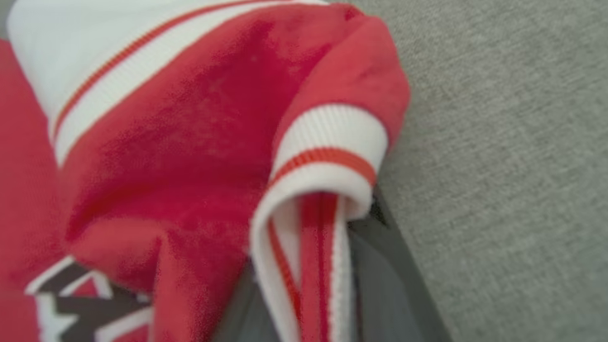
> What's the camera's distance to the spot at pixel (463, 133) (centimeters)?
That's 9.5 centimeters.
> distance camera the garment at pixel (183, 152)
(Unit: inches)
I'd say 3.6 inches.
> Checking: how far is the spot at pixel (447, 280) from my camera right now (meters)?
Close to 0.083 meters.
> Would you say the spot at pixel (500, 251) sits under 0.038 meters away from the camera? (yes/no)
No.
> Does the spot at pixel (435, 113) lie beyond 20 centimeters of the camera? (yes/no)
No.
